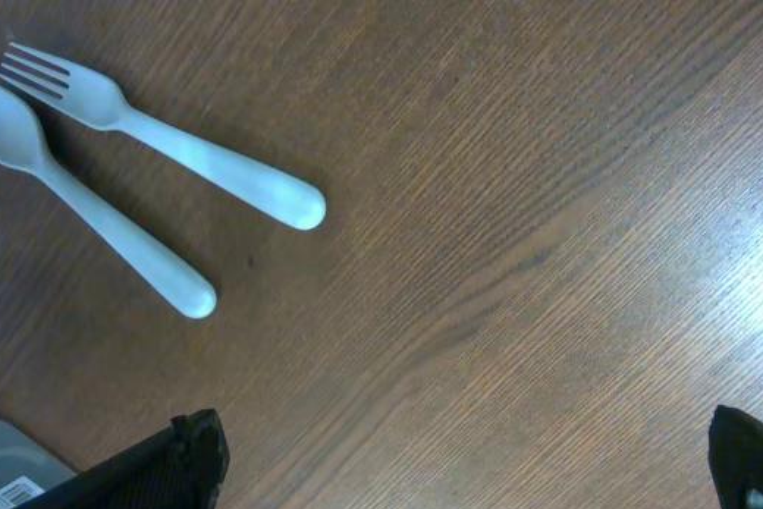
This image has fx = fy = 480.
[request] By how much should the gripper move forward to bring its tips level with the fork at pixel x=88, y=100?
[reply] approx. 6.4 inches
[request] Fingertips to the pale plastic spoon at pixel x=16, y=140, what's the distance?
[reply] approx. 10.5 inches
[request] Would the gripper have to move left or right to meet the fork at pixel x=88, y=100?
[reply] left
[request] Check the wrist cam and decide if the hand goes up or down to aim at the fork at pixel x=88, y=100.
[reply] up
